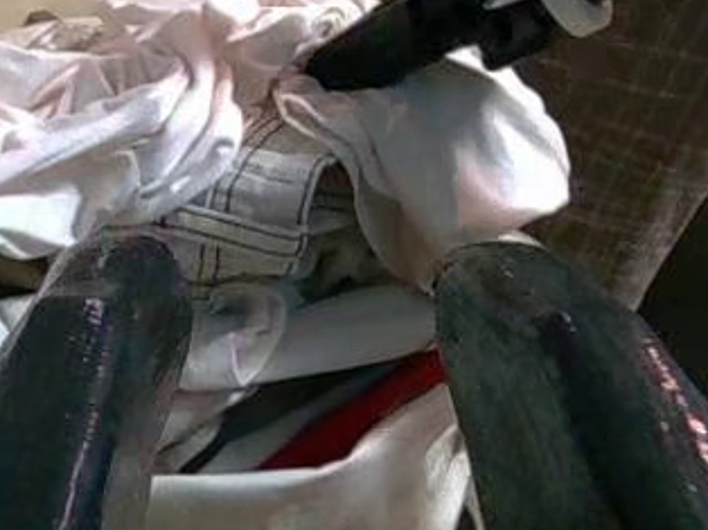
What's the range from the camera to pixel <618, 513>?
Roughly 6.5cm.
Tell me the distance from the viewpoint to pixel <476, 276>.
Roughly 9.5cm.
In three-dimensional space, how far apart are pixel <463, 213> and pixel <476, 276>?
Roughly 27.8cm.
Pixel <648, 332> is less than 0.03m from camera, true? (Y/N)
N.
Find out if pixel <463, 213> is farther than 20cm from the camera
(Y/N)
Y.
